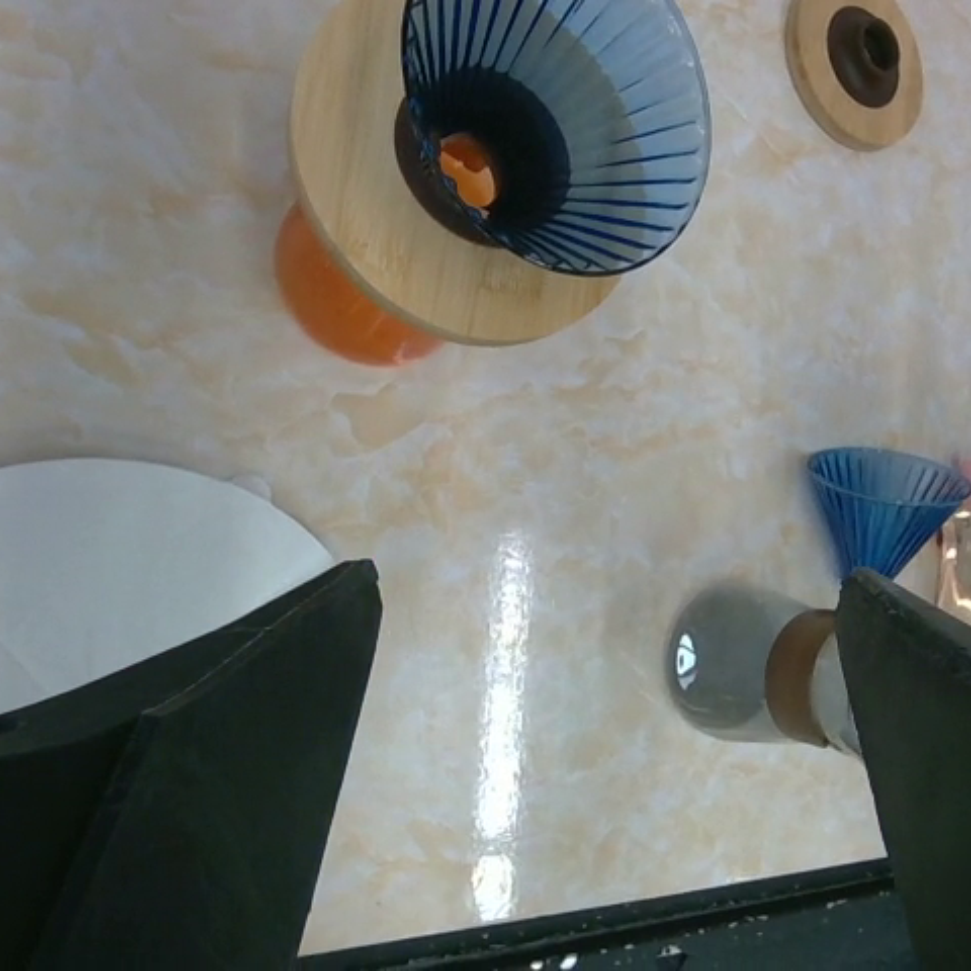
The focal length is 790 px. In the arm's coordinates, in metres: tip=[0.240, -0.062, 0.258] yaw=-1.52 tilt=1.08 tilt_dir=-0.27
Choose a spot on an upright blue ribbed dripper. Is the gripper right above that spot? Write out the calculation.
Upright blue ribbed dripper: at (549, 120)
Where the gripper would land: (341, 585)
Offset right in the image ≈ 0.033 m
Offset up in the image ≈ 0.155 m
Image right, in the arm's axes = (cos(yaw), sin(yaw)) = (cos(-1.52), sin(-1.52)) = (0.051, -0.999)
Image up, in the arm's axes = (-sin(yaw), cos(yaw)) = (0.999, 0.051)
Move = offset right × image right + offset up × image up = 0.033 × (0.051, -0.999) + 0.155 × (0.999, 0.051) = (0.157, -0.025) m
Target = tip + move = (0.240, -0.062) + (0.157, -0.025) = (0.397, -0.087) m
Length of the move = √(0.157² + (-0.025)²) = 0.159 m
Lined up (within 0.02 m)? 0.159 ≥ 0.02, so no
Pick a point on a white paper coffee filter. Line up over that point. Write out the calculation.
White paper coffee filter: at (102, 579)
Where the gripper would land: (341, 585)
Offset right in the image ≈ -0.094 m
Offset up in the image ≈ 0.003 m
Image right, in the arm's axes = (cos(yaw), sin(yaw)) = (cos(-1.52), sin(-1.52)) = (0.051, -0.999)
Image up, in the arm's axes = (-sin(yaw), cos(yaw)) = (0.999, 0.051)
Move = offset right × image right + offset up × image up = -0.094 × (0.051, -0.999) + 0.003 × (0.999, 0.051) = (-0.002, 0.094) m
Target = tip + move = (0.240, -0.062) + (-0.002, 0.094) = (0.238, 0.032) m
Length of the move = √((-0.002)² + 0.094²) = 0.094 m
Lined up already (within 0.02 m)? 0.094 ≥ 0.02, so no
